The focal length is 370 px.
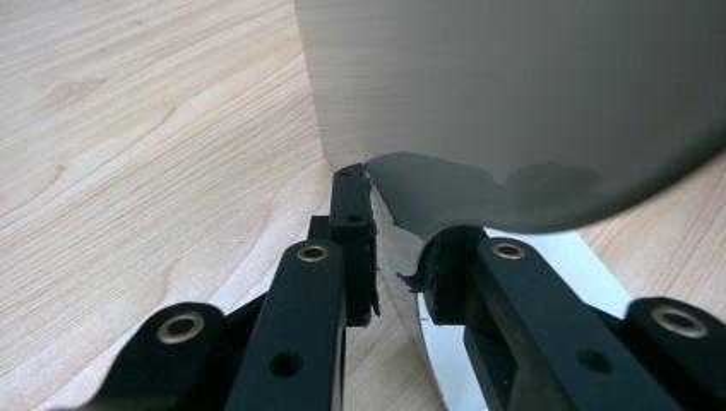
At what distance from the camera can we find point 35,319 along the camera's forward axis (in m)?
0.14

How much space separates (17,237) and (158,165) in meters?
0.07

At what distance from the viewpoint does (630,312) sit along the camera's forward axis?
0.201 ft

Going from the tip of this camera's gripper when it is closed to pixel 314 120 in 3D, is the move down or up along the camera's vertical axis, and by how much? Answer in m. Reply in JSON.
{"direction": "up", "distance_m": 0.054}

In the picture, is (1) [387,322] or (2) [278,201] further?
(2) [278,201]

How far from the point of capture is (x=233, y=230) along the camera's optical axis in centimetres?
16.5

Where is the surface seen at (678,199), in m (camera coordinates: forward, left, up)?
(0.166, -0.144, 0.003)

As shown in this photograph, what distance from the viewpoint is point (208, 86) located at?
9.00 inches

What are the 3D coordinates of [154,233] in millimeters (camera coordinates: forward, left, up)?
(165, 92, -13)

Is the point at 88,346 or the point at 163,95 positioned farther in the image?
the point at 163,95

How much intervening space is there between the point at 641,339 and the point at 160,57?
0.951ft

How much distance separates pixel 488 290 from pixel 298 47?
22.8 centimetres

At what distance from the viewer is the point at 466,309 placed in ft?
0.28

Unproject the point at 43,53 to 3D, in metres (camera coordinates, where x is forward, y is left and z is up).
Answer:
(0.257, 0.222, 0.106)

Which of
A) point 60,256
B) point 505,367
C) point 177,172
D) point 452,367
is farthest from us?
point 177,172

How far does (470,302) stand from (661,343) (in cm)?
3.6

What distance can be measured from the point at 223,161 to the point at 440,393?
0.482 ft

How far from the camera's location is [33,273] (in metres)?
0.16

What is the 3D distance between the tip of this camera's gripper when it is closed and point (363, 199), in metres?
0.02

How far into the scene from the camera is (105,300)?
14.7 centimetres

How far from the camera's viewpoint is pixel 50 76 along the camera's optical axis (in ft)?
0.79

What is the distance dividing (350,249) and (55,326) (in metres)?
0.14

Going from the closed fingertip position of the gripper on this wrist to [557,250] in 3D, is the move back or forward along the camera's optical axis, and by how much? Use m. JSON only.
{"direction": "forward", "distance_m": 0.035}

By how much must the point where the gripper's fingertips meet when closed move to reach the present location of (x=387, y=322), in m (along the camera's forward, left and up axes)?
(0.026, 0.001, -0.037)

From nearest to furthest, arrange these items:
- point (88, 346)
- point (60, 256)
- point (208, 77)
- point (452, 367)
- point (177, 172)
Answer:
point (452, 367) < point (88, 346) < point (60, 256) < point (177, 172) < point (208, 77)

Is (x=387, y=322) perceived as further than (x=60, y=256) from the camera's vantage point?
No

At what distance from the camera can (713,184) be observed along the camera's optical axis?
0.17 metres
